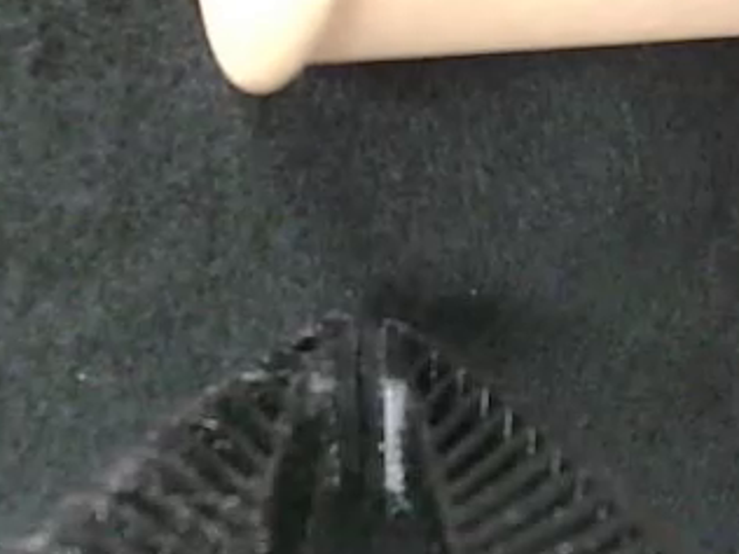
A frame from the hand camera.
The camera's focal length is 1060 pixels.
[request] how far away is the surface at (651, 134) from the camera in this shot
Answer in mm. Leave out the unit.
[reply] 157
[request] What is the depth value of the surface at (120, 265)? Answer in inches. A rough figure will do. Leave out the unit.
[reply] 6
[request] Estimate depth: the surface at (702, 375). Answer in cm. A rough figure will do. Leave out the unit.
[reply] 16
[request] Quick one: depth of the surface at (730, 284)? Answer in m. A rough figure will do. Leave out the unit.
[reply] 0.16
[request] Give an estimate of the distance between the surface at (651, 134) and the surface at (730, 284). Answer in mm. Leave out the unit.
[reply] 26
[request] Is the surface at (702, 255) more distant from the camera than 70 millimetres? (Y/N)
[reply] Y
